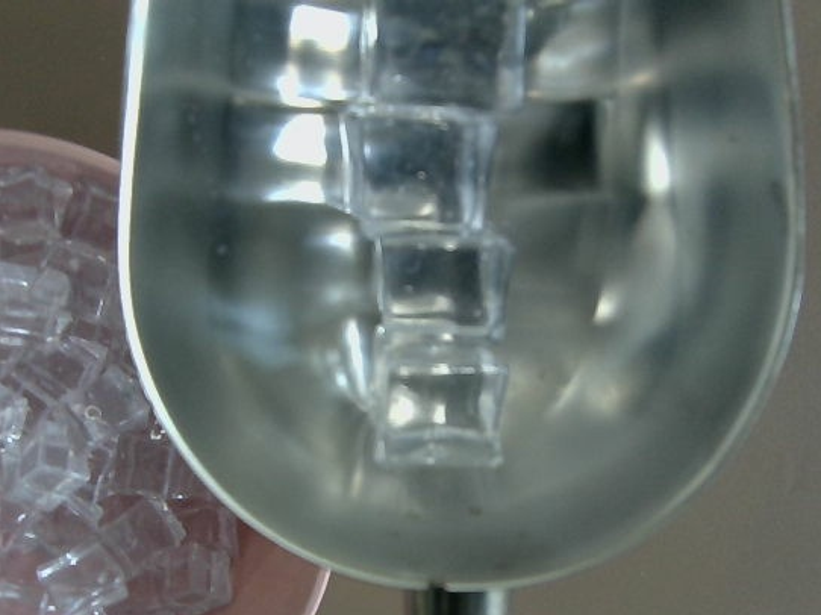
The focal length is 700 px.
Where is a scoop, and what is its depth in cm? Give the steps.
Pixel: (462, 256)
Edge pixels: (138, 363), (779, 363)
Span in pixels = 779 - 138 = 641 px
Physical span: about 9.7 cm
Depth = focal length * physical span / span in pixels = 700 * 9.7 / 641 = 10.6 cm
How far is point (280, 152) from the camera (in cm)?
11.4
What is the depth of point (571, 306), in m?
0.116
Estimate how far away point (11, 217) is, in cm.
21.4
